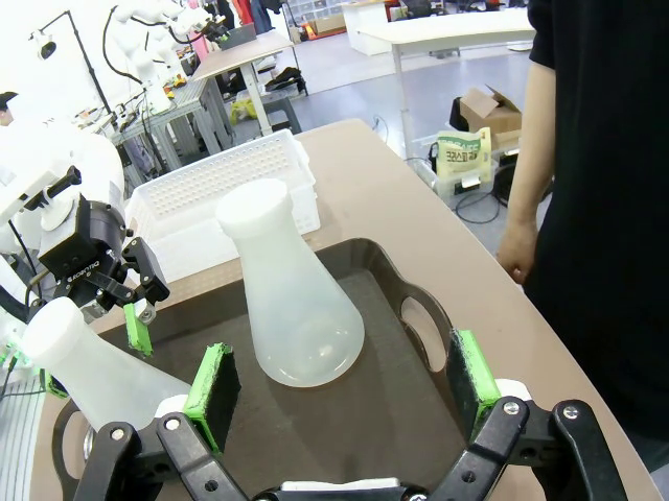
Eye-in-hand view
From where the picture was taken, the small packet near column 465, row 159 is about 177 cm away.
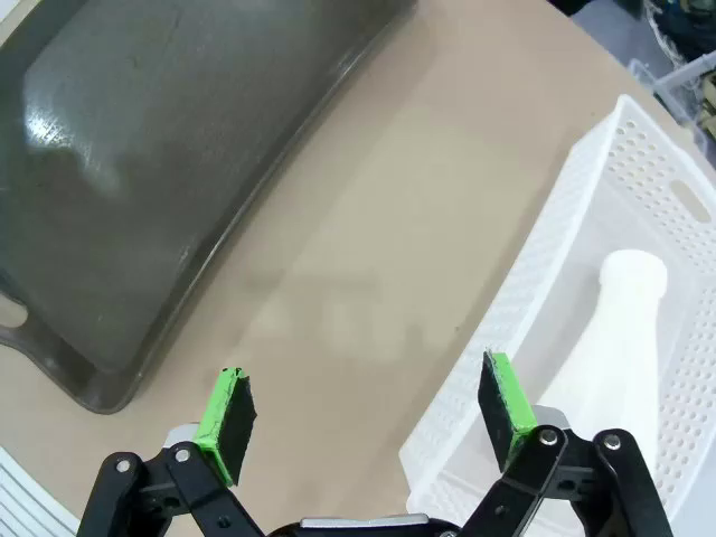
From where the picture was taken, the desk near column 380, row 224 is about 25 cm away.
